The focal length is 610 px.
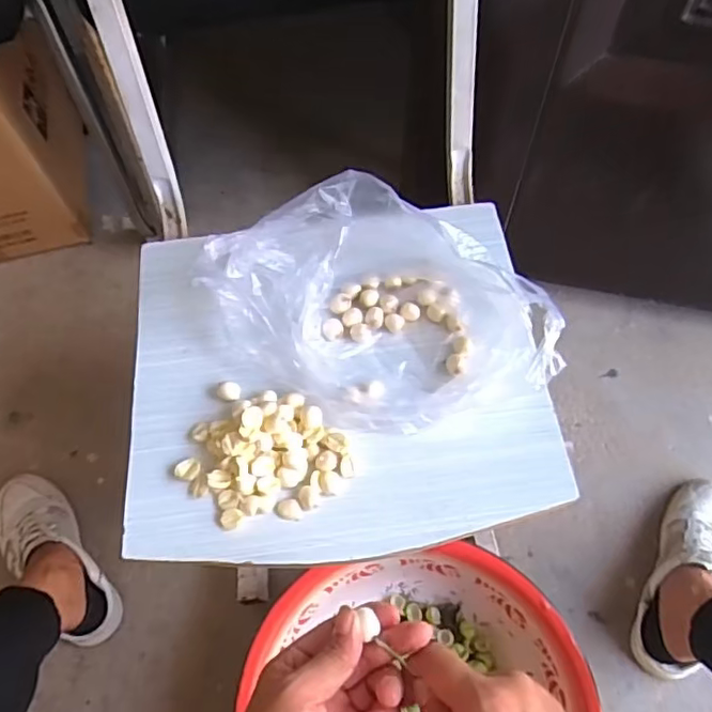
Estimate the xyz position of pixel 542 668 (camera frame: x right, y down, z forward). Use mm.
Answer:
(198, 333, 654)

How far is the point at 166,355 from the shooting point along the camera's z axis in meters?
0.512

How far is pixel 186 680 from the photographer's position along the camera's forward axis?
0.727 meters

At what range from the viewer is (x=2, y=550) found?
76.0 cm

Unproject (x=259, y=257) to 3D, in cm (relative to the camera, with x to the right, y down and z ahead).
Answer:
(-7.7, -7.9, 49.1)

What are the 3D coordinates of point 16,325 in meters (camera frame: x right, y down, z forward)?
(-0.518, -0.046, 0.937)

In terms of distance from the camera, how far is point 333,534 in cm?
44.3

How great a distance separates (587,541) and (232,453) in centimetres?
52.2

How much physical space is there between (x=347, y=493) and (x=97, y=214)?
786mm

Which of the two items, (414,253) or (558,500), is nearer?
(558,500)

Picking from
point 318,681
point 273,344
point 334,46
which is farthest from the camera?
point 334,46

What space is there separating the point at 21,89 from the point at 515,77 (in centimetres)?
69.8

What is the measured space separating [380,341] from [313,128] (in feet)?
2.068

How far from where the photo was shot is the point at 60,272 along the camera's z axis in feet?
3.180

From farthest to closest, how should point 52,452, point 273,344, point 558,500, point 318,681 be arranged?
1. point 52,452
2. point 273,344
3. point 558,500
4. point 318,681

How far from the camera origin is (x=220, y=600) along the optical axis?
0.762 meters

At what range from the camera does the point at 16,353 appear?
921 millimetres

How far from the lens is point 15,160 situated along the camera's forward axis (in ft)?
2.706

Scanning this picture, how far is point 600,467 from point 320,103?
69.9cm

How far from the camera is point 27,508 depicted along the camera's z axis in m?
0.771

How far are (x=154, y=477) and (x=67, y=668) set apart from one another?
0.429m

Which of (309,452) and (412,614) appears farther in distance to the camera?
(412,614)

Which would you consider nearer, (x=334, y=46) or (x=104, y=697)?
(x=104, y=697)
